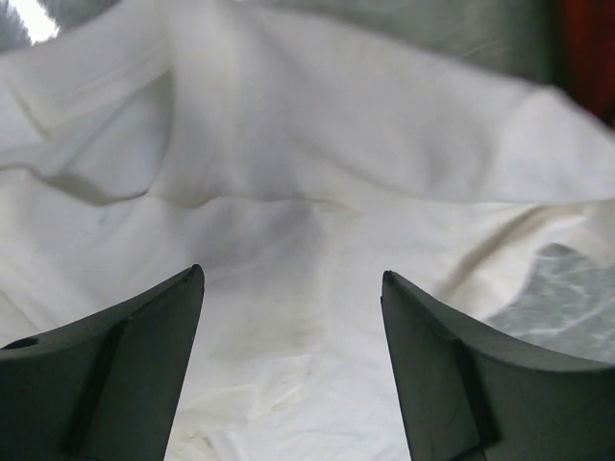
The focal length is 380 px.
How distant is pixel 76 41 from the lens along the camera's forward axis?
149mm

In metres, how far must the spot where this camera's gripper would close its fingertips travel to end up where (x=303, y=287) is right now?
0.095

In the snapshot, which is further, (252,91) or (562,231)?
(562,231)

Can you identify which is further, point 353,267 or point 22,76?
point 353,267

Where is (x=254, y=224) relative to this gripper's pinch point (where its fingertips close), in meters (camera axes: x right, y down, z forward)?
(-0.023, -0.023, 0.063)

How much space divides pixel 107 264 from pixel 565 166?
24.3 cm

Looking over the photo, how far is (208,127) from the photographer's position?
0.591ft

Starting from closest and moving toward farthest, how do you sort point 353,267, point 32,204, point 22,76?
point 22,76, point 32,204, point 353,267

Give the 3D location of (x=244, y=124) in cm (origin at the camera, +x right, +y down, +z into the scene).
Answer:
(-3.0, -5.3, 18.3)

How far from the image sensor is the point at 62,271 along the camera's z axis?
0.641 ft

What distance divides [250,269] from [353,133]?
0.322ft

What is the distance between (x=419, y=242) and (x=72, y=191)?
0.208 meters

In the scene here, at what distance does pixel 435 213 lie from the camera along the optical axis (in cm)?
25.0

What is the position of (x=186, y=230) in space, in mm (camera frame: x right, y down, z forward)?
(-65, -2, 204)

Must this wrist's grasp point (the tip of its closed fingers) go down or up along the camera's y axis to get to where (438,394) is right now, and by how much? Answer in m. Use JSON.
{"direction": "down", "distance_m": 0.019}

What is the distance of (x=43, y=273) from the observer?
0.193 metres

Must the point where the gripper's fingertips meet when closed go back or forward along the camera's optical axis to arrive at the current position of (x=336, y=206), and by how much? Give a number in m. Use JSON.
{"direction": "forward", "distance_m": 0.072}

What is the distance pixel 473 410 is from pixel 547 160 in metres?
0.163

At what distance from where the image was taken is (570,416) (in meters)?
0.048

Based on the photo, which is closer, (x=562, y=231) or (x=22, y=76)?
(x=22, y=76)

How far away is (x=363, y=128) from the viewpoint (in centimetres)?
20.0

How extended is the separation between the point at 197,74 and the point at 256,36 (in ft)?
0.102

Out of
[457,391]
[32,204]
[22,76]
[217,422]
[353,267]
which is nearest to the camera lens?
[457,391]

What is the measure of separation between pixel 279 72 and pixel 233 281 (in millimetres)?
122

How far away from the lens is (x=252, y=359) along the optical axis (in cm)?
26.7

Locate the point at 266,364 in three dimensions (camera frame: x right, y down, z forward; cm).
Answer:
(-2.9, 9.6, 27.4)

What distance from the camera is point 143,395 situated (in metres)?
0.097
